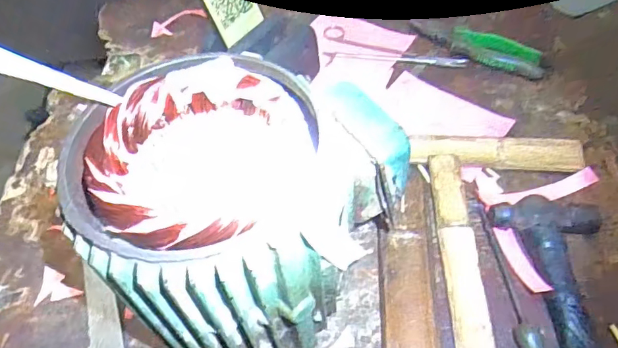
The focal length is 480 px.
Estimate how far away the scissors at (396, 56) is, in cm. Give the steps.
Opposite edges: (323, 53), (467, 59)
Actual size across the line of sight ≈ 20.8 cm
Size in the image = √((467 - 323)² + (59 - 53)²) = 144 px
Distance from the camera = focal length · actual size / size in the image = 480 · 20.8 / 144 = 69.3 cm
